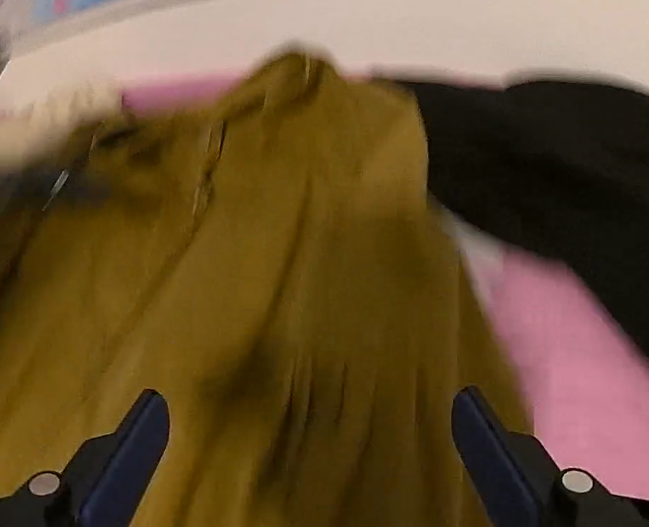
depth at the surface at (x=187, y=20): 38.5 centimetres
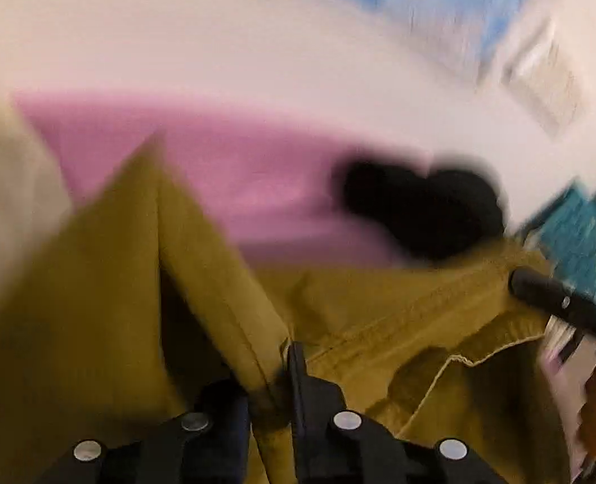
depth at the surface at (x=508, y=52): 23.8 centimetres
